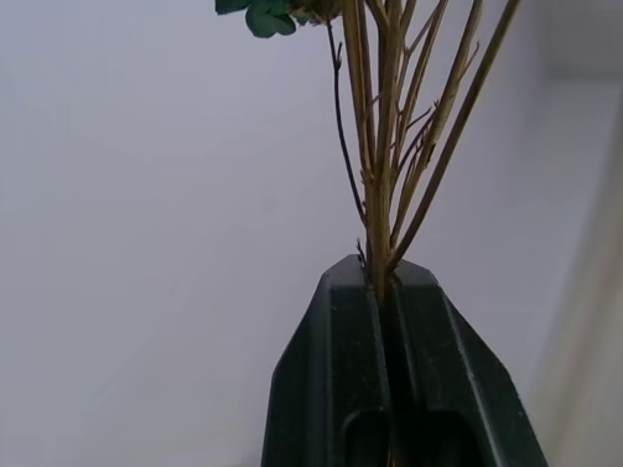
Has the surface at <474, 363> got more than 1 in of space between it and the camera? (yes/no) yes
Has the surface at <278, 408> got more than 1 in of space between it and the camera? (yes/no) yes
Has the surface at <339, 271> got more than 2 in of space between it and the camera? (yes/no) yes
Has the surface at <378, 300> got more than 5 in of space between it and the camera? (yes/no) no
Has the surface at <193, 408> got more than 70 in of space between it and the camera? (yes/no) no
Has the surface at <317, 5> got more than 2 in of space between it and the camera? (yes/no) yes
